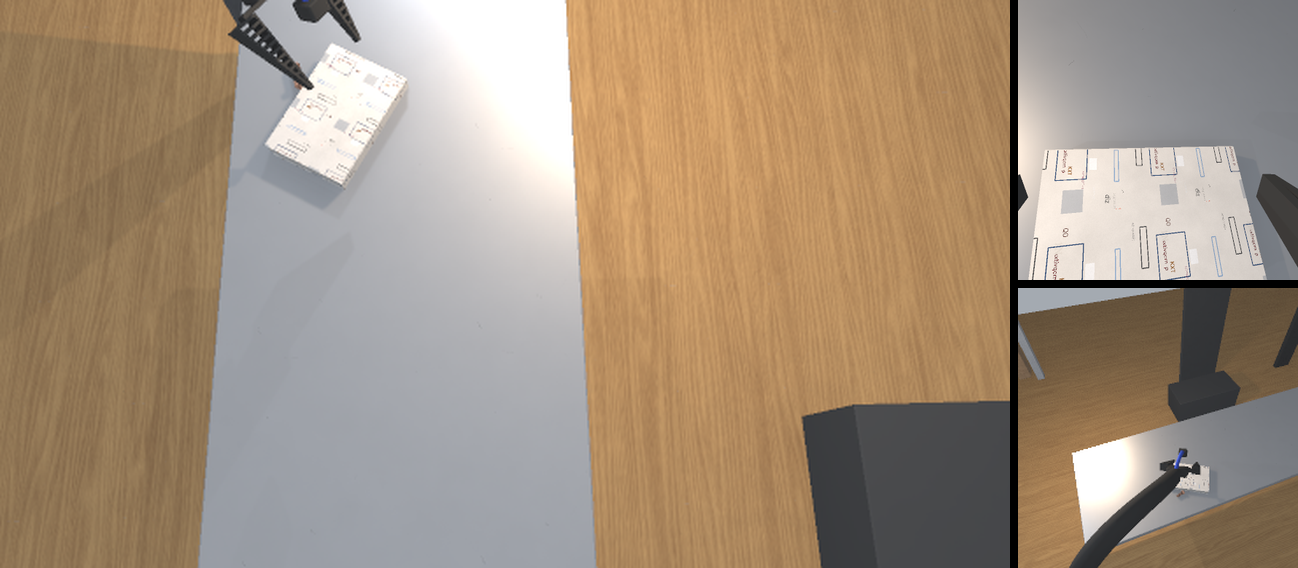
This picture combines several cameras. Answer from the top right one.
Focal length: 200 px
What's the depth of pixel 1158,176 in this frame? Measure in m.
0.189
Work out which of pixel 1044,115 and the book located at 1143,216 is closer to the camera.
book located at 1143,216
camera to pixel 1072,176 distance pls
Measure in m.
0.173
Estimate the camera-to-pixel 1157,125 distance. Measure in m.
0.235
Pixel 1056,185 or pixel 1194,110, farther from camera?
pixel 1194,110
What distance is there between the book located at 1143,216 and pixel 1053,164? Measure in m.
0.092
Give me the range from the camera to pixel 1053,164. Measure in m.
0.174
